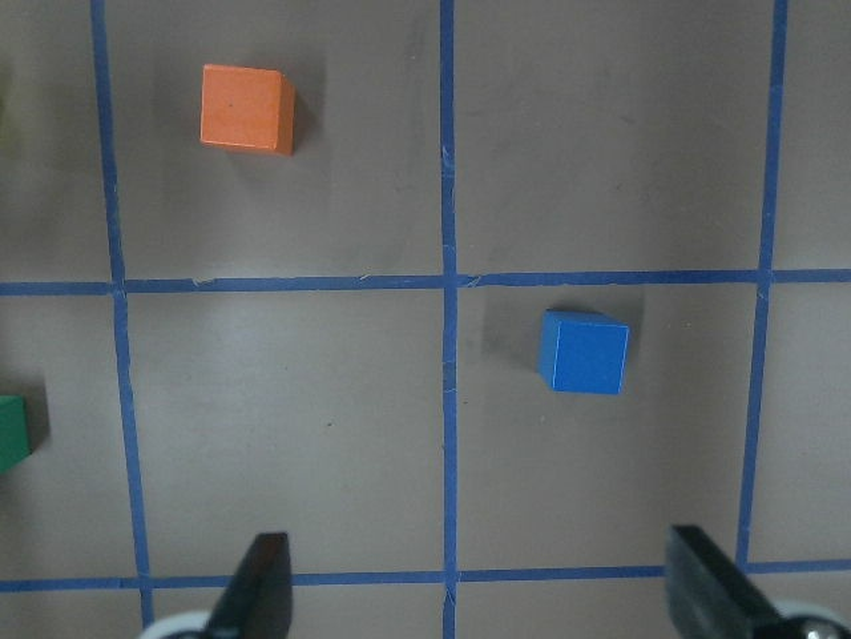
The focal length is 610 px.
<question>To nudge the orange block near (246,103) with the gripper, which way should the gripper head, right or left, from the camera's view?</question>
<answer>Left</answer>
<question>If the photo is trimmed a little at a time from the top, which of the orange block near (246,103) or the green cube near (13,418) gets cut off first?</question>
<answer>The orange block</answer>
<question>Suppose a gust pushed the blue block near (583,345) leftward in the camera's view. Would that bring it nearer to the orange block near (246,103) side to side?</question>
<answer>Yes</answer>
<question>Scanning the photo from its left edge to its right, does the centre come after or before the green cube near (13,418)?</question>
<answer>After</answer>
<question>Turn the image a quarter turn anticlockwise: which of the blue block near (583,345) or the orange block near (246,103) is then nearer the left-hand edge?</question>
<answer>The orange block</answer>
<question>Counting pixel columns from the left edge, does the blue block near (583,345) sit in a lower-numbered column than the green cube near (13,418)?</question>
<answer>No</answer>
